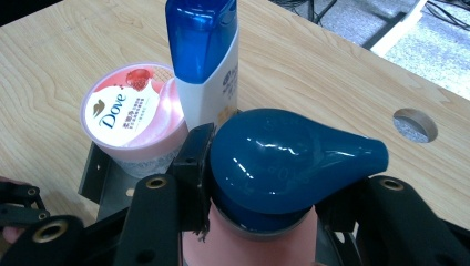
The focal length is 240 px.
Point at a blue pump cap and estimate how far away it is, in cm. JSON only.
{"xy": [287, 161], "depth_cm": 6.9}
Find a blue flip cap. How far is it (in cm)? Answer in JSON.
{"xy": [205, 61], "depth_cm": 13.2}
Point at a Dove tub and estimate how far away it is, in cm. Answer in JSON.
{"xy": [133, 119], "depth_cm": 19.9}
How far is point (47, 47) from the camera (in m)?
0.353
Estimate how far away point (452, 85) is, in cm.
112.3
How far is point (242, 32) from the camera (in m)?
0.373
